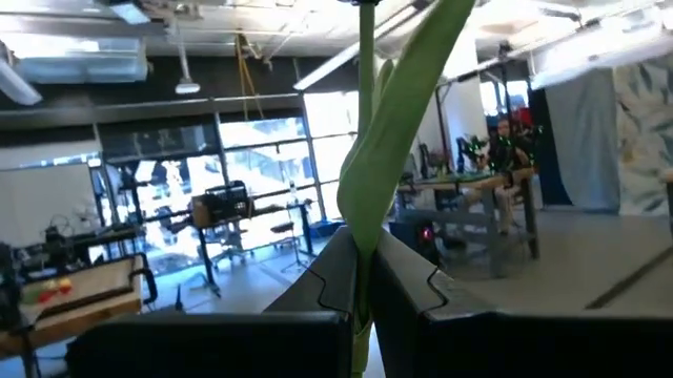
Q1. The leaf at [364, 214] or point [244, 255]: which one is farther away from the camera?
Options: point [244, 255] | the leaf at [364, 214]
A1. point [244, 255]

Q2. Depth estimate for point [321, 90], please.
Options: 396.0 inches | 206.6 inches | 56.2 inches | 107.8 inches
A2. 206.6 inches

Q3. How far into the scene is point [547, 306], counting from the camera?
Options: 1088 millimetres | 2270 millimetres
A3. 2270 millimetres

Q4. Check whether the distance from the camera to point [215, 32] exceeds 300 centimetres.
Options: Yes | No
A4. Yes

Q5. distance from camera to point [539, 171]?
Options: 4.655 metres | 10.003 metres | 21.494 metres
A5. 4.655 metres

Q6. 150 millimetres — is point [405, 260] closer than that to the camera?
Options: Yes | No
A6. Yes

